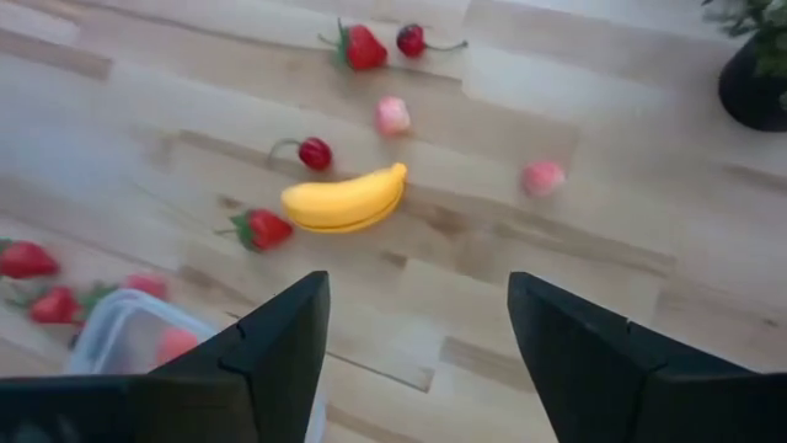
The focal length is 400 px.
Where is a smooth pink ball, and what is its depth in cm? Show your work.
Pixel: (391, 108)
Opposite edges: (393, 97), (393, 134)
Size in pixels = 134 - 97 = 37 px
Physical size ~ 2.7 cm
Distance = focal length * physical size / size in pixels = 400 * 2.7 / 37 = 29.2 cm
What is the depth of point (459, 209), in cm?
30.0
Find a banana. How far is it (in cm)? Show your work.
Pixel: (335, 208)
Opposite edges: (287, 215), (403, 191)
Size in pixels = sqrt((403 - 287)**2 + (215 - 191)**2) = 118 px
Physical size ~ 8.7 cm
Distance = focal length * physical size / size in pixels = 400 * 8.7 / 118 = 29.5 cm
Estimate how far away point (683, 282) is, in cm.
27.0
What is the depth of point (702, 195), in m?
0.276
